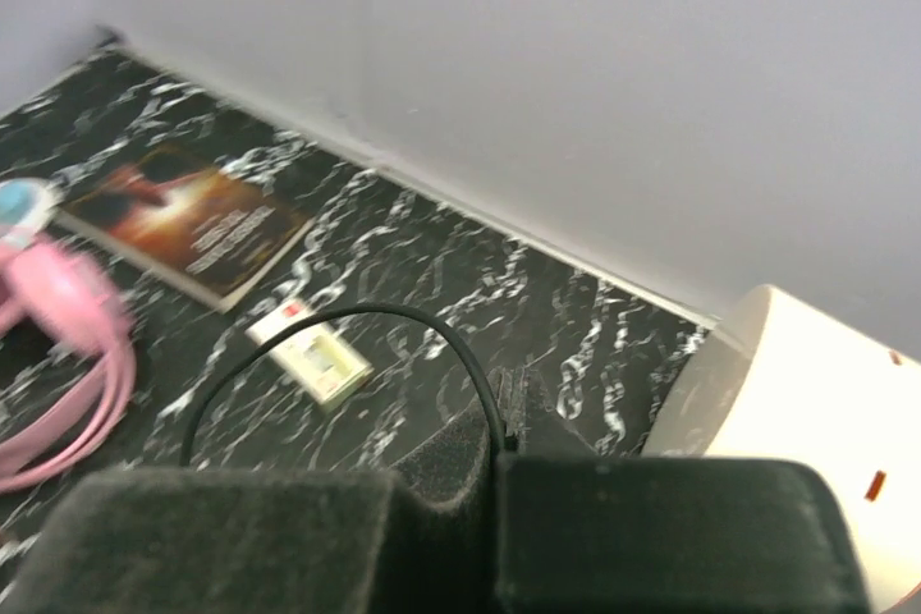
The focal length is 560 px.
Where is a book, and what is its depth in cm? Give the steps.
Position in the image: (188, 223)
Opposite edges: (104, 176), (270, 266)
Apparent span = sqrt((270 - 104)^2 + (266 - 176)^2) = 189 px
Real span: about 21.8 cm
Distance = focal length * real span / apparent span = 560 * 21.8 / 189 = 64.6 cm
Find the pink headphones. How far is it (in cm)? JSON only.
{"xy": [56, 291], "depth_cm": 45.9}
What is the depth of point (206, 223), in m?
0.61
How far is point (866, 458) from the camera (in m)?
0.37
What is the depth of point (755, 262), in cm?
64.2
